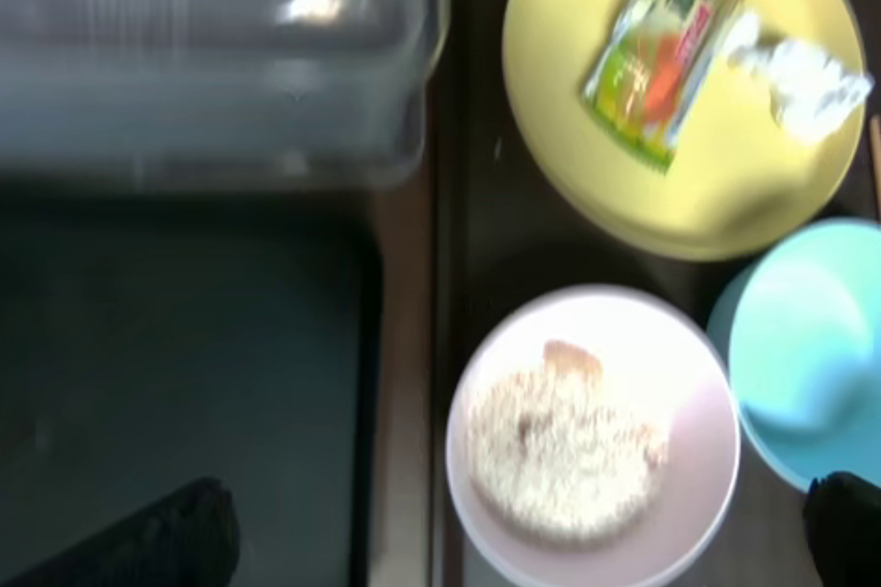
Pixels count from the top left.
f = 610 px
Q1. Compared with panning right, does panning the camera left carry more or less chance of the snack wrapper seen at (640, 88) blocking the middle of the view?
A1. less

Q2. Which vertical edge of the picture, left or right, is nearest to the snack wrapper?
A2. right

